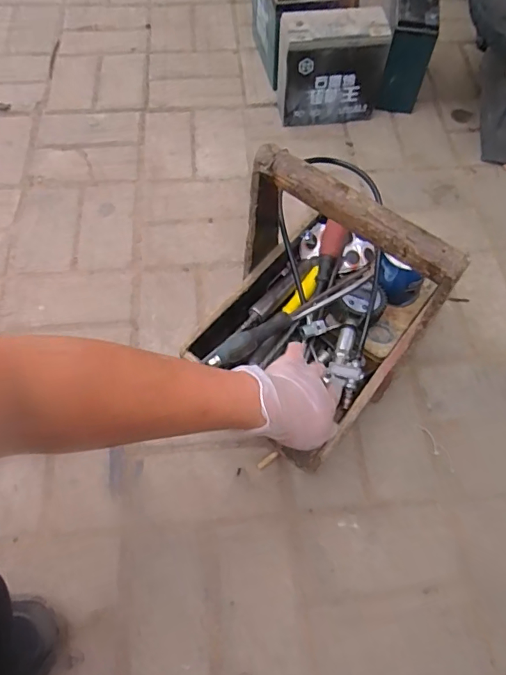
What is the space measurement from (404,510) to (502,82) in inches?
28.37

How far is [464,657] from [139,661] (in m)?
0.357

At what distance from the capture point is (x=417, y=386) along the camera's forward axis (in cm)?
66.8

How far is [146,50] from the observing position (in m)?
1.069

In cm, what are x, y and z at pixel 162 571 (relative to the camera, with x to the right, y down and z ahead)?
(-10.4, 26.9, 54.2)

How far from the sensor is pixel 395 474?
1.980 feet

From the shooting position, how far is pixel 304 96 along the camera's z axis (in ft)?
2.924

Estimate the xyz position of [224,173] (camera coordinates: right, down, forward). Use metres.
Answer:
(-0.051, -0.295, 0.879)

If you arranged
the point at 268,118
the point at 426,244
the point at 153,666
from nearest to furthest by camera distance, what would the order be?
1. the point at 426,244
2. the point at 153,666
3. the point at 268,118

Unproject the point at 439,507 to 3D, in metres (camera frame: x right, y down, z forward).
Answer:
(0.235, 0.214, 0.588)

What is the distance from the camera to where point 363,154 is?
2.992 ft

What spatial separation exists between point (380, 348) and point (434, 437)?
5.59 inches

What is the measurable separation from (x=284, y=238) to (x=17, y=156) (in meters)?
0.538

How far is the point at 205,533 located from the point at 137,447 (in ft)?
0.478

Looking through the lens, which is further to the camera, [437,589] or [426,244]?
[437,589]

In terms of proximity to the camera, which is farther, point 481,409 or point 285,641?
point 481,409

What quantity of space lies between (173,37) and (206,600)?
112.9cm

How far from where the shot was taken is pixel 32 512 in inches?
23.07

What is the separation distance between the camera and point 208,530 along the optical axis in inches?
22.55

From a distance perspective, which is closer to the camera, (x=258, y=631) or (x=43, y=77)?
(x=258, y=631)

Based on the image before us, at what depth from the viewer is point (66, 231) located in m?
0.819

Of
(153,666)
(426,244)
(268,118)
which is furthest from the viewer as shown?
(268,118)

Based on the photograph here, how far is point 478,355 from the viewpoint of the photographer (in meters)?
0.703
